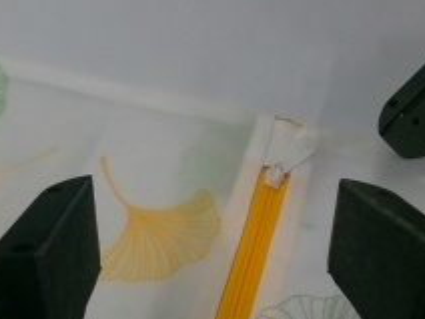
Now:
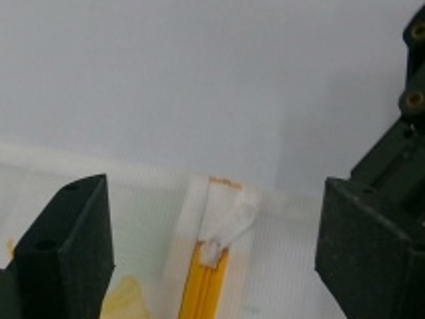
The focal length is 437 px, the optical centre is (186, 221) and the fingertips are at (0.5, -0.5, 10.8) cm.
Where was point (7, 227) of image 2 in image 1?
[99, 147]
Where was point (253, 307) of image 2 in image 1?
[309, 224]
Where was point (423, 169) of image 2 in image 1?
out of view
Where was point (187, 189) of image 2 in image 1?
[255, 124]
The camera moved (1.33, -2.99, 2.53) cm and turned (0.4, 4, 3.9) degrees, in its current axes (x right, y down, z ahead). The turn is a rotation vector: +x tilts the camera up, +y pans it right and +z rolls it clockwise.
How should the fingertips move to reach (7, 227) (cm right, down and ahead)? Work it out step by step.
In image 1: (99, 147)
Lens distortion: small
Corrected for the turn = (99, 147) rotated by (-0.4, -4, -3.9) degrees = (62, 156)
Parallax in y = 156 - 227 = -71 px
Pixels from centre = 156 - 221 = -65 px
Depth = (focal length * move down - pixels from centre * move ahead) / parallax = (437 * (-2.99) - (-65) * 2.53) / (-71) = (-1306.63 - (-164.45)) / (-71) = -1142.18 / (-71) = 16.1 cm
Right of the camera = (x - centre x) * depth / focal length = (7 - 186) * 16.1 / 437 = -6.6 cm
Down from the camera = (y - centre y) * depth / focal length = (227 - 221) * 16.1 / 437 = 0.2 cm
From the fingertips = (right, down, depth) - fingertips = (-6.6, 0.2, 16.1) - (0.5, -0.5, 10.8) = (-7.1, 0.7, 5.3) cm
Would the fingertips close on that exact spot? no
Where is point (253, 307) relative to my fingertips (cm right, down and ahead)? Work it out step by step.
In image 1: (309, 224)
Lens distortion: small
Corrected for the turn = (309, 224) rotated by (-0.4, -4, -3.9) degrees = (277, 220)
Parallax in y = 220 - 307 = -87 px
Pixels from centre = 220 - 221 = -1 px
Depth = (focal length * move down - pixels from centre * move ahead) / parallax = (437 * (-2.99) - (-1) * 2.53) / (-87) = (-1306.63 - (-2.53)) / (-87) = -1304.1 / (-87) = 15.0 cm
Right of the camera = (x - centre x) * depth / focal length = (253 - 186) * 15.0 / 437 = 2.3 cm
Down from the camera = (y - centre y) * depth / focal length = (307 - 221) * 15.0 / 437 = 3.0 cm
From the fingertips = (right, down, depth) - fingertips = (2.3, 3.0, 15.0) - (0.5, -0.5, 10.8) = (1.8, 3.5, 4.2) cm
Would the fingertips close on that exact spot? no
